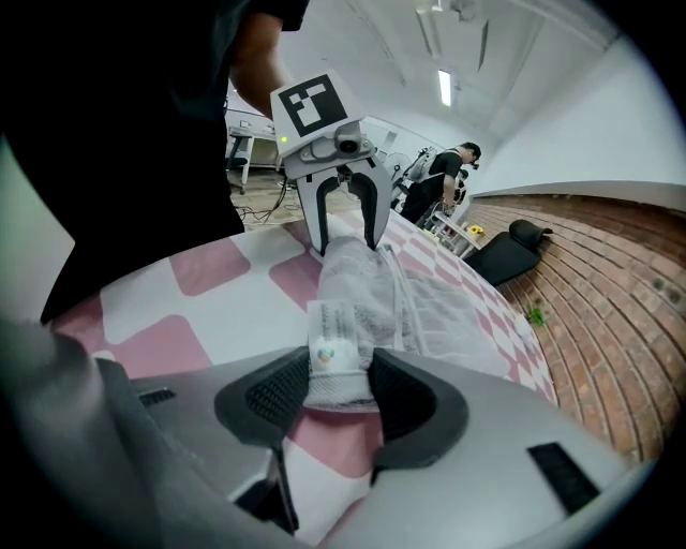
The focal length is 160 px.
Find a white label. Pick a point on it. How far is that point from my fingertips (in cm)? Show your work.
Where the fingertips would meet: at (333, 346), depth ≈ 10.7 cm
White label: at (334, 353), depth ≈ 10.4 cm
Ahead = object depth - fingertip depth = 10.4 - 10.7 = -0.3 cm
Right of the fingertips ≈ 0.1 cm
Down from the fingertips ≈ 0.4 cm
Straight-line distance = √(ahead² + right² + down²) = √((-0.3)² + 0.1² + 0.4²) = 0.5 cm
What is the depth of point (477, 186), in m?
2.828
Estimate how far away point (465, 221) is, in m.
2.615
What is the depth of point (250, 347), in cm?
9.7
